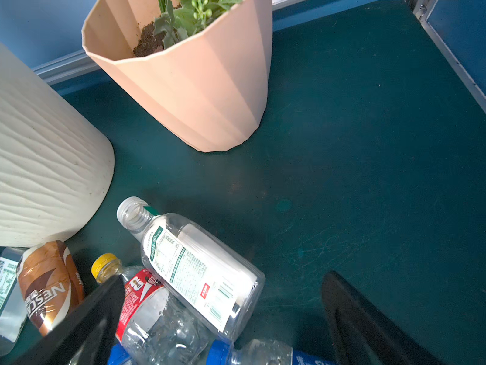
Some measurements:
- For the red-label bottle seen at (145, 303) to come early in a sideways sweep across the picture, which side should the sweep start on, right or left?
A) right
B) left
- B
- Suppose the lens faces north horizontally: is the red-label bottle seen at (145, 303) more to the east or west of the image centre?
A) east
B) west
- B
